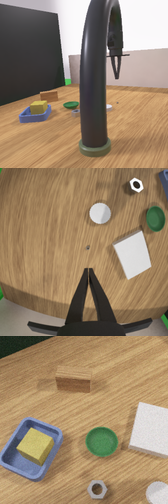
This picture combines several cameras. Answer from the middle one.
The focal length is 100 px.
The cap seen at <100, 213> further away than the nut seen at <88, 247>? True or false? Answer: False
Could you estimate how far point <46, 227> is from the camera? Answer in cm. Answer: 26.8 cm
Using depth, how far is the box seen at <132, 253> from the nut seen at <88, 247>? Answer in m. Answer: 0.130 m
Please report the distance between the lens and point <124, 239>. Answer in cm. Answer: 25.6 cm
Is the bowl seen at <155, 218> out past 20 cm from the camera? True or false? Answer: True
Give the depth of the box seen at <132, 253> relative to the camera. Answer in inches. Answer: 10.4 in
